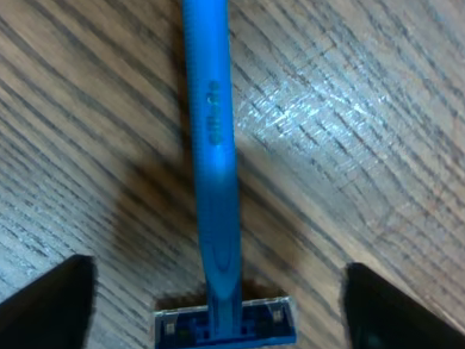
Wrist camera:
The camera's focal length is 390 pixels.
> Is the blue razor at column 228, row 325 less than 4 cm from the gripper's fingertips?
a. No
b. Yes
b
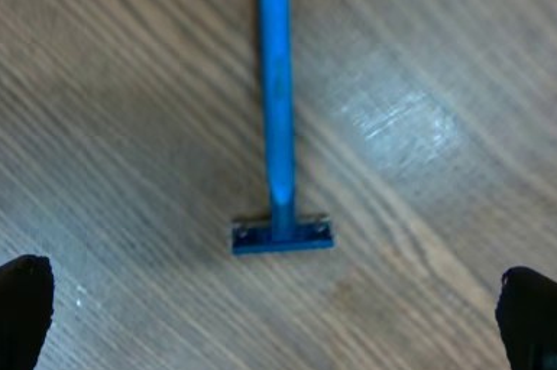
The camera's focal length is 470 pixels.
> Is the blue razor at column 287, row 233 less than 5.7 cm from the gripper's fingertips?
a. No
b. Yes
a
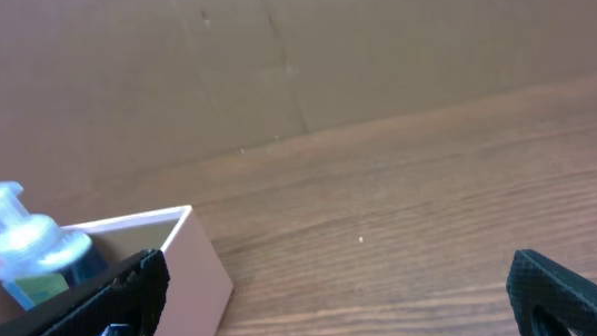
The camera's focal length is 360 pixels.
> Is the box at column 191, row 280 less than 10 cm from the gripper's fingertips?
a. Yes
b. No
b
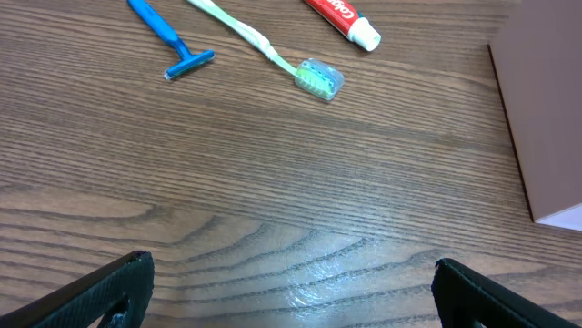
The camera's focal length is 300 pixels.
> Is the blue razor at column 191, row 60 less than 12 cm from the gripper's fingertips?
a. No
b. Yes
a
